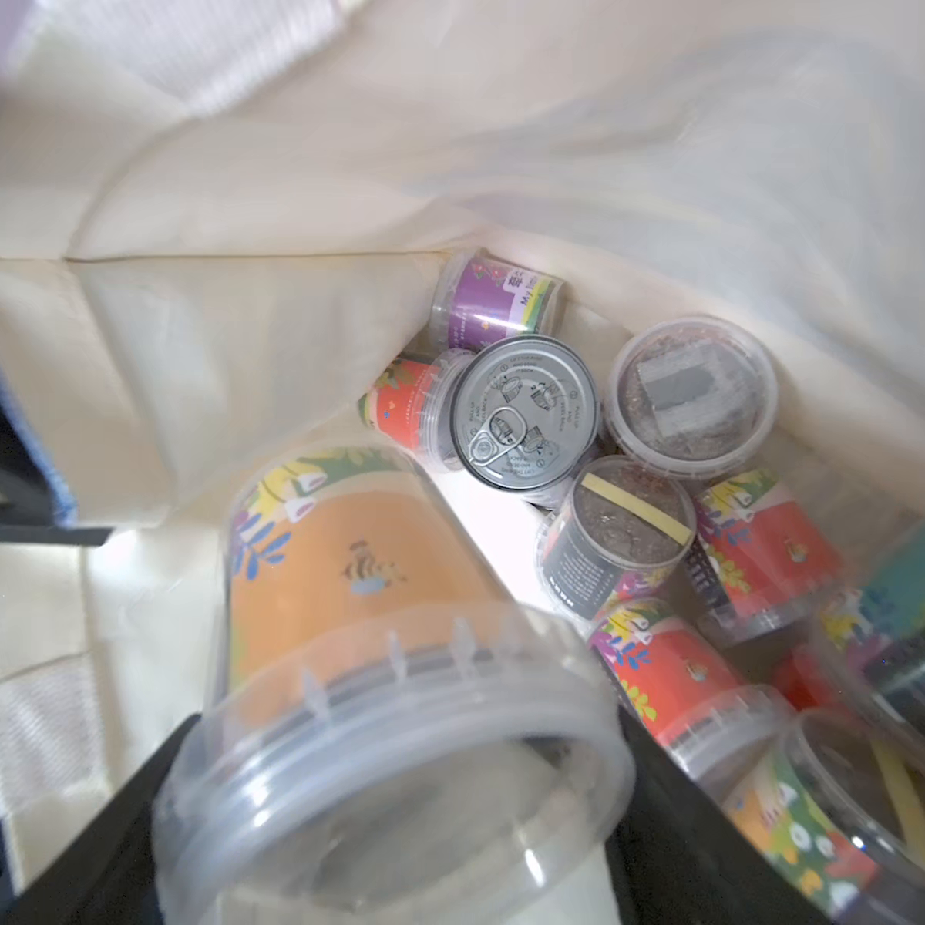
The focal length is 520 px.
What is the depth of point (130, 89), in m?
0.092
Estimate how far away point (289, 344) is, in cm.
21.3
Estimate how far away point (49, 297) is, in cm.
13.6
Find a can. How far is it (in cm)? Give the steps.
Location: (526, 406)
Edge pixels: (477, 479), (577, 354)
Span in pixels = √((577 - 477)² + (479 - 354)²) = 160 px
True span ≈ 7.7 cm
Depth = focal length × true span / span in pixels = 520 × 7.7 / 160 = 25.0 cm
